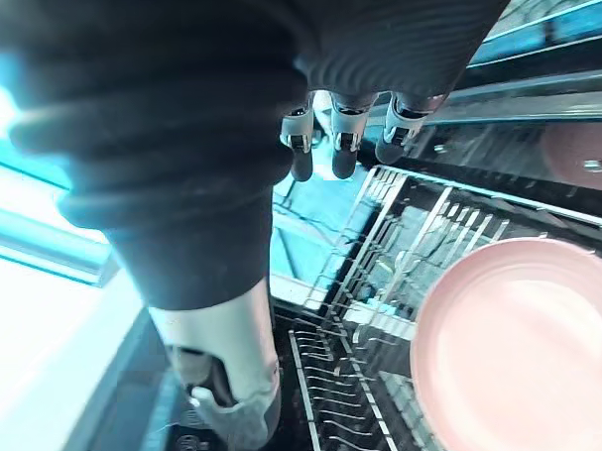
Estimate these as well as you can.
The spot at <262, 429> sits 8.6 cm from the camera.
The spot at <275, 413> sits 8.9 cm from the camera.
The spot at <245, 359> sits 7.6 cm from the camera.
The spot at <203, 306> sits 6.7 cm from the camera.
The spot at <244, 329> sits 7.3 cm from the camera.
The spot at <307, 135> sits 14.7 cm from the camera.
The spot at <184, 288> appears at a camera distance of 6.4 cm.
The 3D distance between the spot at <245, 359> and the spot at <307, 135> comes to 10.7 cm.
